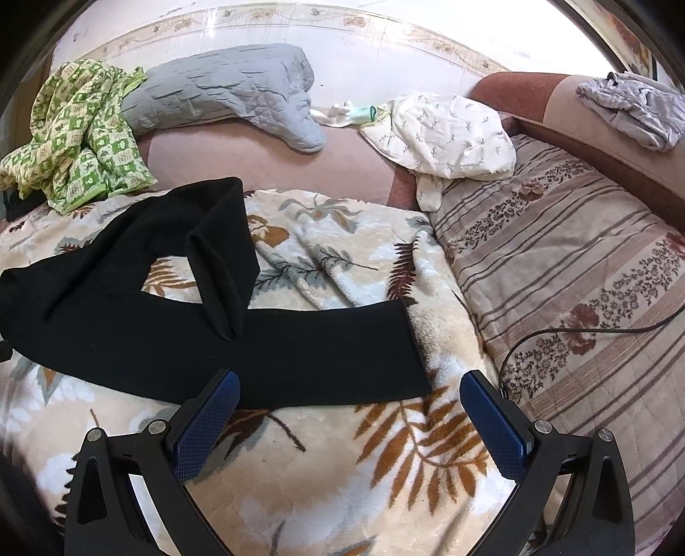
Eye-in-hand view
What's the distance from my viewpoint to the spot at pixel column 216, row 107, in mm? 400 mm
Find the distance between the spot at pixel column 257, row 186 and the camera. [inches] 20.8 in
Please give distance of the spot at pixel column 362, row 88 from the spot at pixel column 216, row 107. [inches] 18.6 in
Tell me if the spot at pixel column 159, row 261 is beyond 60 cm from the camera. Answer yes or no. No
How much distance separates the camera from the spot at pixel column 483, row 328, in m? 0.305 m
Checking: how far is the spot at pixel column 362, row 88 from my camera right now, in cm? 64.0 cm
